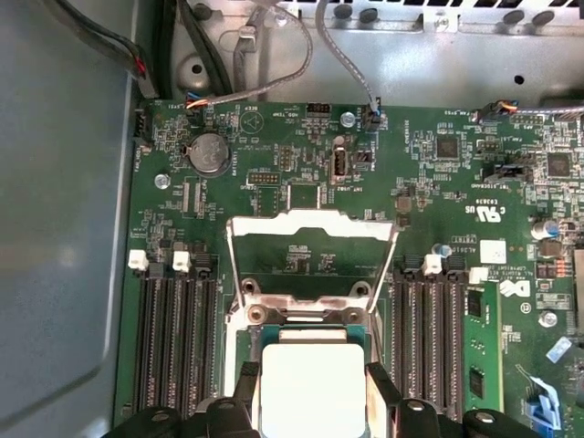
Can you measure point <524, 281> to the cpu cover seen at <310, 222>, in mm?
125mm.

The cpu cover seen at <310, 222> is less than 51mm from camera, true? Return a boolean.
False

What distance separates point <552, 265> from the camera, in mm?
179mm.

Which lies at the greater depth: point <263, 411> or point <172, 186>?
Point <172, 186>.

